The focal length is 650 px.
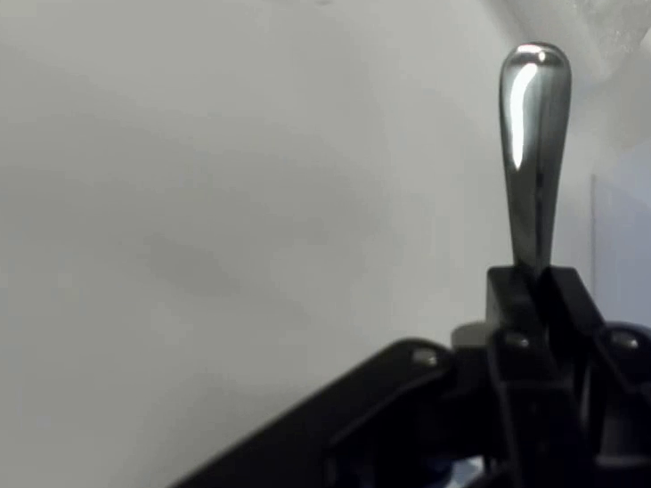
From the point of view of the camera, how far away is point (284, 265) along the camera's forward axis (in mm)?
206

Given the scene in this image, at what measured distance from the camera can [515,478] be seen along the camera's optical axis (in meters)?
0.081

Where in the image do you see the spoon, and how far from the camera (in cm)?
(534, 149), 16.8 cm

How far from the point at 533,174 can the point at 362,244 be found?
0.241 feet

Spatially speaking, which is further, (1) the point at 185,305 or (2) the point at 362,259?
(2) the point at 362,259

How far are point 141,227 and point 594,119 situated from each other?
26.2cm

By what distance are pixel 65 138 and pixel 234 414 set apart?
0.279 feet

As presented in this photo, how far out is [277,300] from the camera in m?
0.201

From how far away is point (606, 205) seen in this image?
322 millimetres

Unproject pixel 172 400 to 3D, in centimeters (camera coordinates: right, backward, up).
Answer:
(-3.9, -17.6, -4.1)

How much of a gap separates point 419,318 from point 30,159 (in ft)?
0.428

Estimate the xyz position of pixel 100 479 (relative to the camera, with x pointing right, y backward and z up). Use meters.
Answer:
(-0.052, -0.162, -0.055)

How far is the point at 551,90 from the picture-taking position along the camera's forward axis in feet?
0.544

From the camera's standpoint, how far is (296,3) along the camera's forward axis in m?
0.235

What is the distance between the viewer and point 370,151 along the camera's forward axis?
0.783 ft

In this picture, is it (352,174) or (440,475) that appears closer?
(440,475)

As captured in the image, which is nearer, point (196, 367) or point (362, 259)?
point (196, 367)

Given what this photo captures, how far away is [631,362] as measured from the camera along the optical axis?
114 mm
